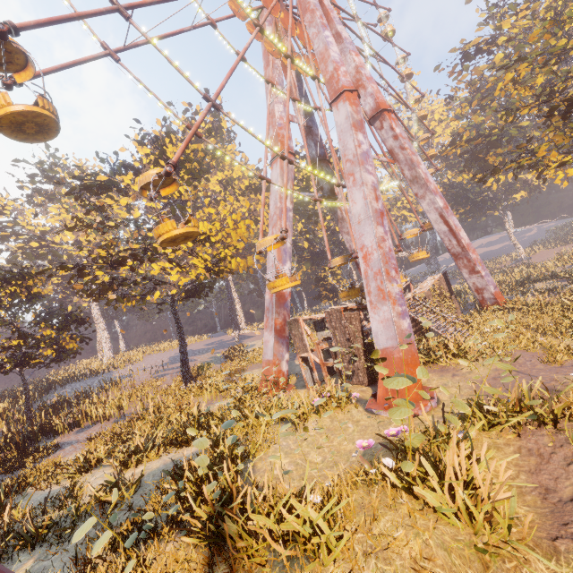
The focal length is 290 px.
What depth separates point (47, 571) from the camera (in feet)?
23.0

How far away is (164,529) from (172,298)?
18.1 metres

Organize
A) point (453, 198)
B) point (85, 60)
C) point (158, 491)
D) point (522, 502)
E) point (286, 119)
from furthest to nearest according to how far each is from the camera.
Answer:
point (453, 198), point (286, 119), point (85, 60), point (158, 491), point (522, 502)

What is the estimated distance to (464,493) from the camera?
4.66m

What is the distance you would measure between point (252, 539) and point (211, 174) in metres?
51.2

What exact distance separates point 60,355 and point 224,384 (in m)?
14.8

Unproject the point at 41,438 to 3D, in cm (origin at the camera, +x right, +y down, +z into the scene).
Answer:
(-1609, 997, 1883)

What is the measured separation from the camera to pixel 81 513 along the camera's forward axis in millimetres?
8797

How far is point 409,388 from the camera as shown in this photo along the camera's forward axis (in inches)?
408

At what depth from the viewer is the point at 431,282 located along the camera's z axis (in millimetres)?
20625

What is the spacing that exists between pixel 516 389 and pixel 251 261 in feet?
64.5

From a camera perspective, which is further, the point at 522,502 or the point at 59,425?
the point at 59,425

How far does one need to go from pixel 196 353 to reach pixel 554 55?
4053 centimetres

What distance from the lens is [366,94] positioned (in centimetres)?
1923

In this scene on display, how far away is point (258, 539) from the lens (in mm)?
5449

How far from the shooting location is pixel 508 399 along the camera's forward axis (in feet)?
25.9

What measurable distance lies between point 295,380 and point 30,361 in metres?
18.6

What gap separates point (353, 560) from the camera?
4.43m

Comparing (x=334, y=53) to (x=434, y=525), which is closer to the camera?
(x=434, y=525)

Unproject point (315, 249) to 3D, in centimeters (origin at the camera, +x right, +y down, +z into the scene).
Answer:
(546, -697, 5372)

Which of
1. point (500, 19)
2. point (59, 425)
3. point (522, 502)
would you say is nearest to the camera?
point (522, 502)

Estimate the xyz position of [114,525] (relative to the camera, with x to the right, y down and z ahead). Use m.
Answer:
(-4.83, 6.71, 8.03)

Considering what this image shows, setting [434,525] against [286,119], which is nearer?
[434,525]
